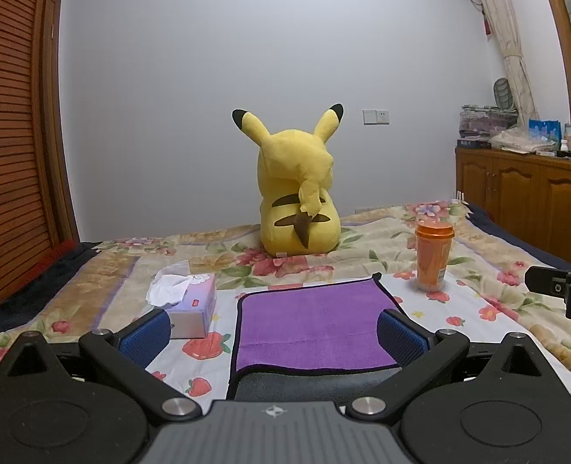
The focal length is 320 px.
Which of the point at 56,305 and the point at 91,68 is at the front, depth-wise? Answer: The point at 56,305
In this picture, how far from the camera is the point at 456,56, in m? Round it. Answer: 1.7 metres
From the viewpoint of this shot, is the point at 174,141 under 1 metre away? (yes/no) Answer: No
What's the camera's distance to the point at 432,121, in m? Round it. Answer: 1.8 metres
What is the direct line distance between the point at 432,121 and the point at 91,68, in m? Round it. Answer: 2.2 metres
